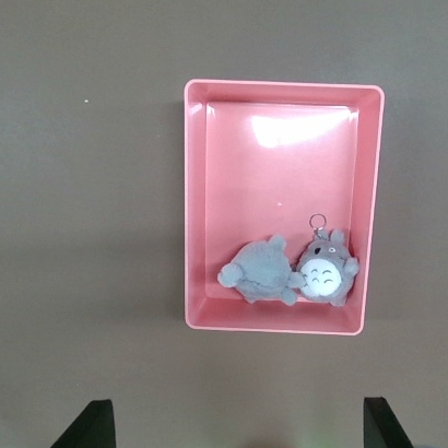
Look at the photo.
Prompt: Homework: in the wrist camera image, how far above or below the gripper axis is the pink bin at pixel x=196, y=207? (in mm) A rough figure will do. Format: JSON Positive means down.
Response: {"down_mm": -72}

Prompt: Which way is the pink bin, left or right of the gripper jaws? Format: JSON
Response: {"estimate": "left"}

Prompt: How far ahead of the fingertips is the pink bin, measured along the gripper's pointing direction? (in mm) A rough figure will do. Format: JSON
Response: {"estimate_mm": 433}

